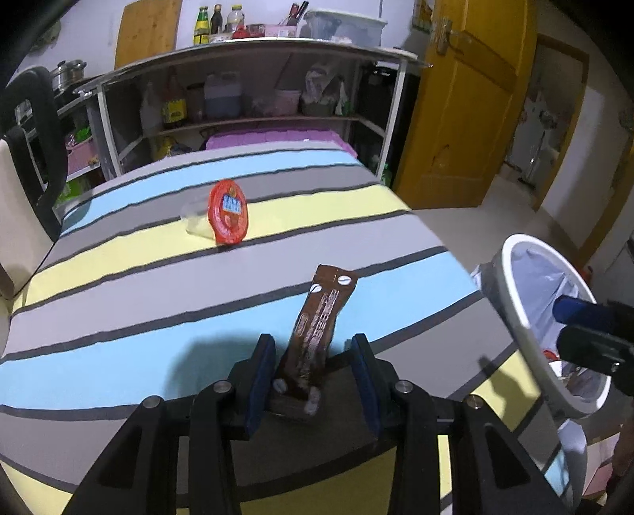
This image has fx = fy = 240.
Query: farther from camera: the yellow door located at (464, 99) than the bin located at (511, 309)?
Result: yes
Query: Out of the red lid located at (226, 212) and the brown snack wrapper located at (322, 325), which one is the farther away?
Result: the red lid
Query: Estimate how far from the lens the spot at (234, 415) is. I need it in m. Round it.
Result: 0.06 meters
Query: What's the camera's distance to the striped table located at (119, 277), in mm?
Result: 141 millimeters
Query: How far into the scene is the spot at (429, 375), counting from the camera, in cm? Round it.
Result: 12 centimeters
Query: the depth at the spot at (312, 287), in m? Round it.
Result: 0.14 meters
